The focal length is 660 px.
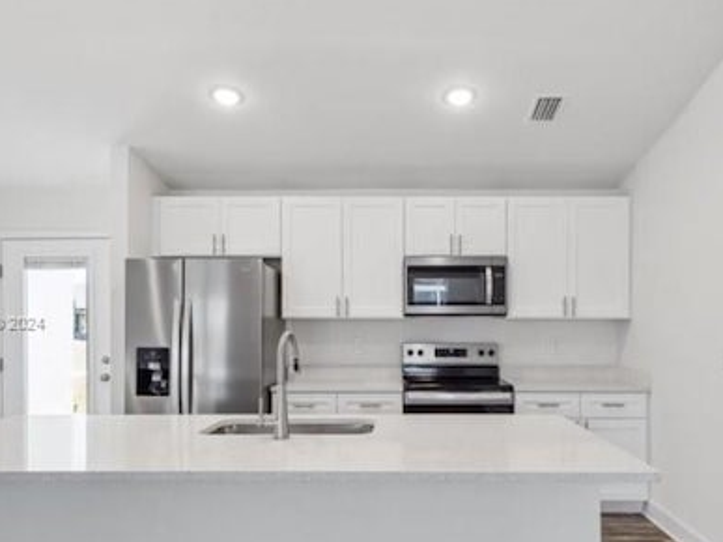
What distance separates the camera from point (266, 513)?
204cm

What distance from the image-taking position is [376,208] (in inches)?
182

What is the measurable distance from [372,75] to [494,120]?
2.78ft

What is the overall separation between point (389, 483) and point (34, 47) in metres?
2.83

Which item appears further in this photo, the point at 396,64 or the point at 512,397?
the point at 512,397

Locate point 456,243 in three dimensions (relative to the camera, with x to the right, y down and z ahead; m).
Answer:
(0.66, -0.18, 4.56)

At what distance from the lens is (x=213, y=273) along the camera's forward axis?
4.07 m

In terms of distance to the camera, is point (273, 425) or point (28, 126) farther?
point (28, 126)

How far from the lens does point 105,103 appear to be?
12.9 feet

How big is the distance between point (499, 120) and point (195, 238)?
7.13ft

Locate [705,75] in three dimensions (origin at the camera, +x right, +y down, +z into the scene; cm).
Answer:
(184, -104, 352)

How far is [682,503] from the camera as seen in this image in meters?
3.60

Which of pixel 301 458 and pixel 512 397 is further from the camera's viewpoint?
pixel 512 397

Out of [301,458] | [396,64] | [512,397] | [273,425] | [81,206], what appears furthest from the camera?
[81,206]

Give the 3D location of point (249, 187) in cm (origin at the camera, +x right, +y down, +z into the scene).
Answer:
(-80, -59, 492)

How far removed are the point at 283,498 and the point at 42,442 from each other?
860 millimetres

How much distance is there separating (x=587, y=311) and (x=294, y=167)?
227 cm

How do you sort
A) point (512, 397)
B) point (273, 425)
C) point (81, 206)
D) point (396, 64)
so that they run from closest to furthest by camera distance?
point (273, 425) → point (396, 64) → point (512, 397) → point (81, 206)

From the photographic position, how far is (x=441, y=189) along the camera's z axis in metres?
4.86

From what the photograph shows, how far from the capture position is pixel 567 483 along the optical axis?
6.04ft

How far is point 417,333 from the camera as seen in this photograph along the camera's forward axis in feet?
16.0

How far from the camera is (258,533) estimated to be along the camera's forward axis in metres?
2.04

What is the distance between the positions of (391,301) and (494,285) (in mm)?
714
